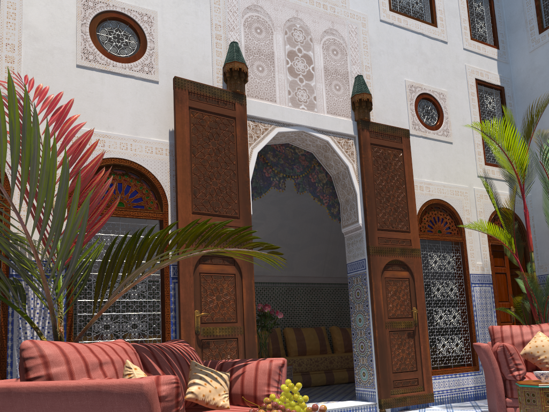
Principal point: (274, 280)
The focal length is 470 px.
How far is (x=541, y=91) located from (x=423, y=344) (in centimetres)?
316

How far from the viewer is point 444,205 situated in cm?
456

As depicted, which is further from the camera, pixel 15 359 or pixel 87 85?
pixel 87 85

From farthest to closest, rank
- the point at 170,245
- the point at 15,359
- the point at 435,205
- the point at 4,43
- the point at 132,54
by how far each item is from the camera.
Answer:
the point at 132,54 → the point at 435,205 → the point at 4,43 → the point at 15,359 → the point at 170,245

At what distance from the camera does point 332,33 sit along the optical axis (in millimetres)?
4192

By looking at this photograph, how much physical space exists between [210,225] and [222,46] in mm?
1861

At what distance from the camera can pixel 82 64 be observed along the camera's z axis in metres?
3.15

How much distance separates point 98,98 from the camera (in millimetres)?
3171

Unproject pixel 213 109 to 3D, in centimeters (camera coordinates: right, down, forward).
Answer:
(-45, -126, 345)

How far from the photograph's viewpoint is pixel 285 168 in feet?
13.4

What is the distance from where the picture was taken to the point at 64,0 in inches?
124

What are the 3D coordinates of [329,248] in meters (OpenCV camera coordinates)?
(0.79, -0.46, 6.68)

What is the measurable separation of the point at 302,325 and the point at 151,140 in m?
3.61

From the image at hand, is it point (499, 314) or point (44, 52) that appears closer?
point (44, 52)

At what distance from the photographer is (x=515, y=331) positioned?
349cm

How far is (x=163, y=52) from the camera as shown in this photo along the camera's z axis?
343 centimetres

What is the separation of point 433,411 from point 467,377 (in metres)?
0.72

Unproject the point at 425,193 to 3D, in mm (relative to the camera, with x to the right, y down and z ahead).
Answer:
(1434, -817, 4446)

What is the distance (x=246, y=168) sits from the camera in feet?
11.6

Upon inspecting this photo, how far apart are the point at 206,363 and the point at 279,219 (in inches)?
157

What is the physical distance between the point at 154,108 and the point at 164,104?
0.08 meters

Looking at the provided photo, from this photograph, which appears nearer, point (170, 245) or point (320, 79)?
point (170, 245)

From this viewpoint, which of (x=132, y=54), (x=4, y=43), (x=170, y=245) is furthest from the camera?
(x=132, y=54)
